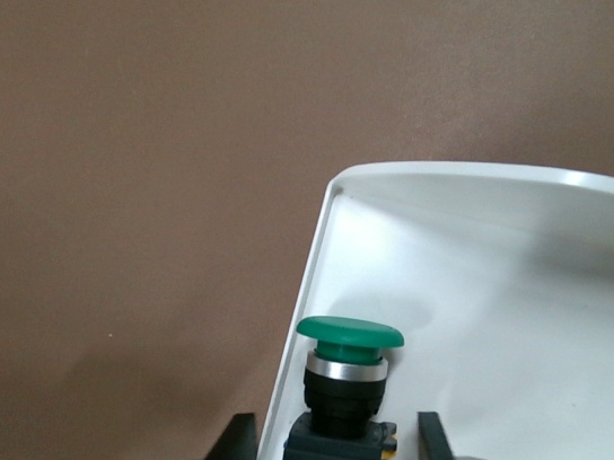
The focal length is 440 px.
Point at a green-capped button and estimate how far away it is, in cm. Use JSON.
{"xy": [350, 341], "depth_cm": 14.4}
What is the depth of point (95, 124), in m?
0.28
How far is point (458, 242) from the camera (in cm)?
19.4
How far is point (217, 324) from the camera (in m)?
0.27
